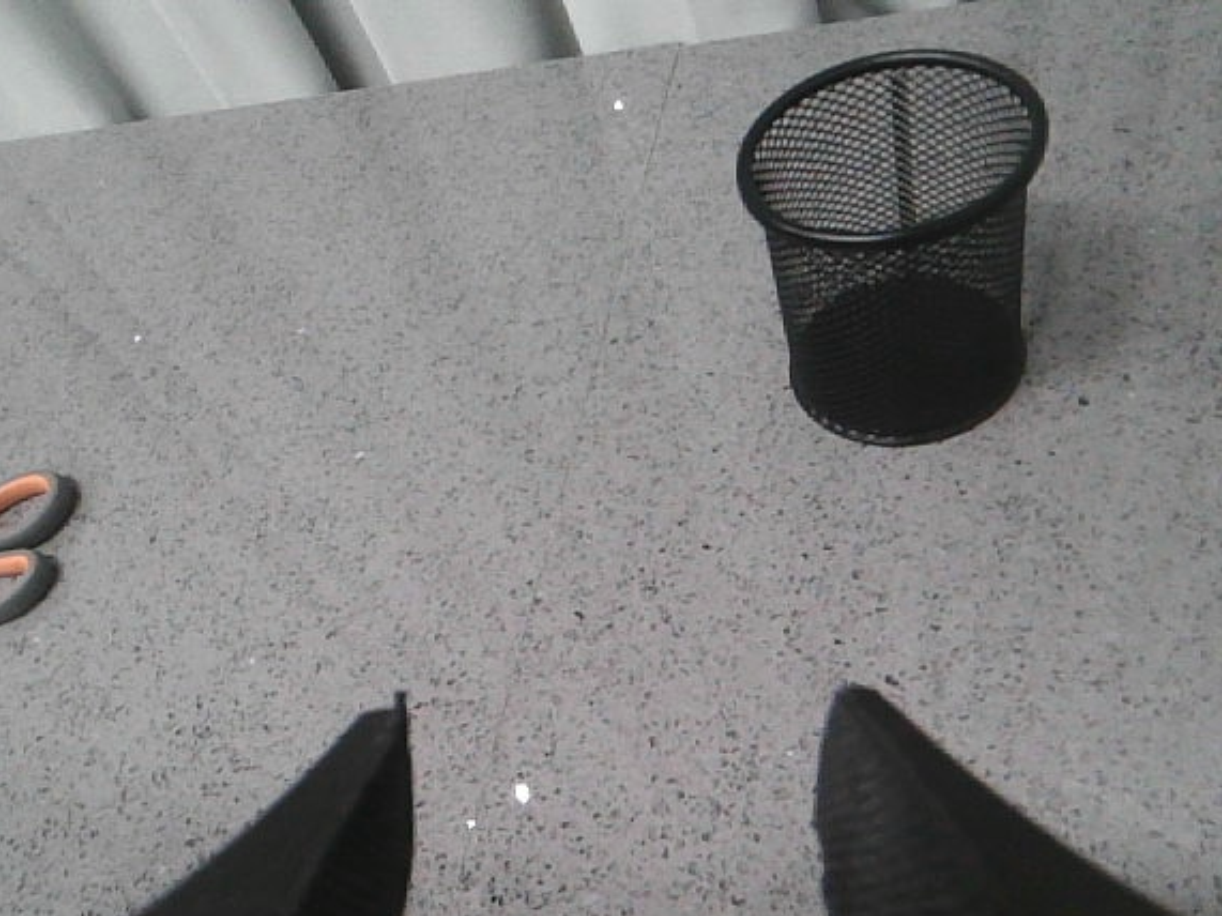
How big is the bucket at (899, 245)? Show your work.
Real size ≈ 12.5 cm
Edge pixels: (862, 441), (902, 51)
Size in the image = √((902 − 862)² + (441 − 51)²) = 392 px
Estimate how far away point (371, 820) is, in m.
0.09
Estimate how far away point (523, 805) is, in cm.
31.9
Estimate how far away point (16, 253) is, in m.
0.61
